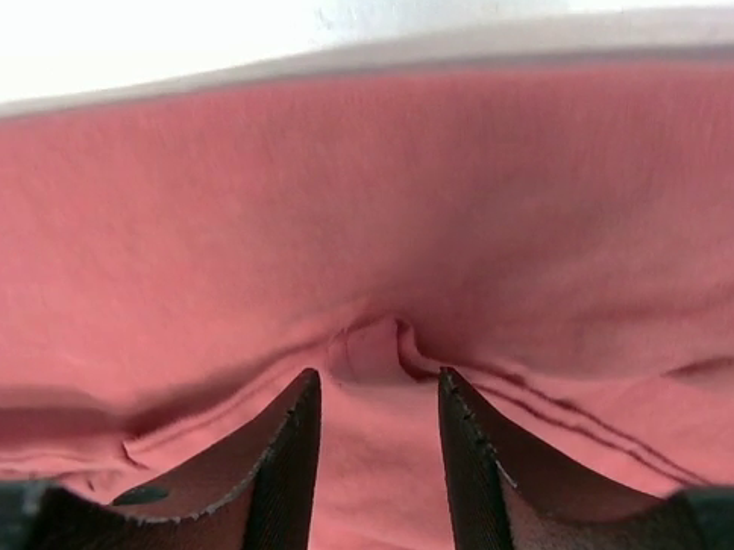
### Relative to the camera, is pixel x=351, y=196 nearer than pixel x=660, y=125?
No

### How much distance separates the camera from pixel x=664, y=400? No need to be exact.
The depth of pixel x=664, y=400 is 15 centimeters.

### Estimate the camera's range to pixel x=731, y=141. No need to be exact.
Measured from the camera, pixel x=731, y=141 is 11 centimeters away.

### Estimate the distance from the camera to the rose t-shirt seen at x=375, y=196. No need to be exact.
In this image, the depth of the rose t-shirt seen at x=375, y=196 is roughly 13 centimeters.

